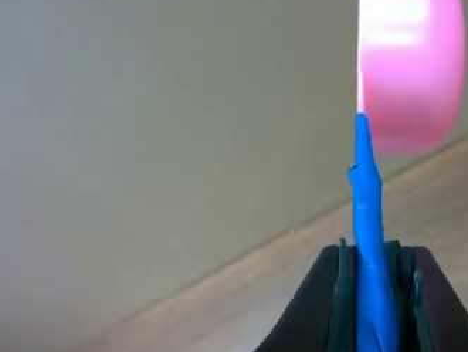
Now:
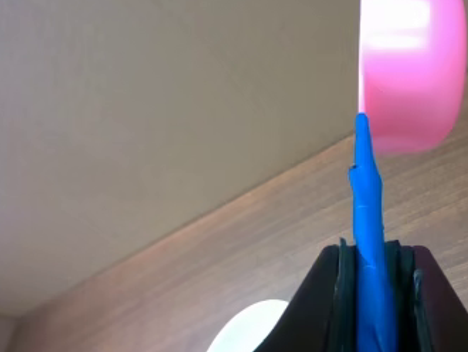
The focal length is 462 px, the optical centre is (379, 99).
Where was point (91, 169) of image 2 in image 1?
[106, 224]
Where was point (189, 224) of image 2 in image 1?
[199, 281]
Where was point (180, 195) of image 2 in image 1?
[192, 251]
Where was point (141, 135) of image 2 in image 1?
[156, 191]
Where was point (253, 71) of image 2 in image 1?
[268, 130]
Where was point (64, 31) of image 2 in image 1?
[90, 92]
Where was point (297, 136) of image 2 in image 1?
[310, 194]
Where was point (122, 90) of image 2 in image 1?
[141, 147]
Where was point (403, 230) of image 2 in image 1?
hidden
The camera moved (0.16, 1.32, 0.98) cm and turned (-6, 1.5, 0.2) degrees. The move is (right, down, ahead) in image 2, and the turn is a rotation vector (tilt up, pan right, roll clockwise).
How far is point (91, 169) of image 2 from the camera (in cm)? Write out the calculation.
In image 1: (106, 224)
Lens distortion: small
Corrected for the turn = (106, 224) rotated by (6, -1.5, -0.2) degrees = (96, 176)
Parallax in y = 176 - 169 = 7 px, too small to triangulate
Depth ≈ 63.6 cm
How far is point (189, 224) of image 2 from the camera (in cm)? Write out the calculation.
In image 1: (199, 281)
Lens distortion: small
Corrected for the turn = (199, 281) rotated by (6, -1.5, -0.2) degrees = (192, 229)
Parallax in y = 229 - 224 = 5 px, too small to triangulate
Depth ≈ 76.0 cm
